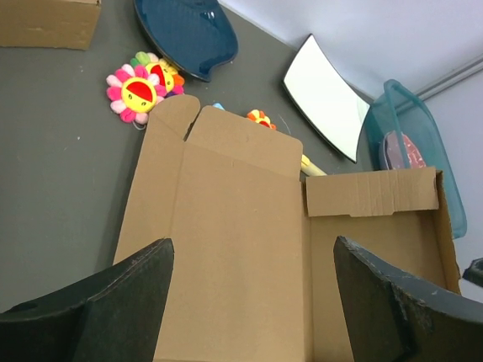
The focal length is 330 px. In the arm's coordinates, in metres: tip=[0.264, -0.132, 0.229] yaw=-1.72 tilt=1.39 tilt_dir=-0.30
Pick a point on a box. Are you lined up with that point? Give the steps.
Box: pixel (254, 315)
Spot straight below the gripper: (105, 306)
Error right in the picture ≈ 0.177 m
Error up in the picture ≈ 0.008 m, ignoring height (the point only appears below the landing spot because of the viewpoint)
Picture right, in the arm's axes = (cos(yaw), sin(yaw)) = (cos(-1.72), sin(-1.72)) = (-0.149, -0.989)
Picture up, in the arm's axes = (-sin(yaw), cos(yaw)) = (0.989, -0.149)
Move = error right * picture right + error up * picture up = 0.177 * (-0.149, -0.989) + 0.008 * (0.989, -0.149) = (-0.018, -0.176) m
Goal = tip + move = (0.264, -0.132) + (-0.018, -0.176) = (0.246, -0.308) m
Distance to move = sqrt((-0.018)^2 + (-0.176)^2) = 0.177 m
Lined up (within 0.02 m)? 0.177 >= 0.02, so no
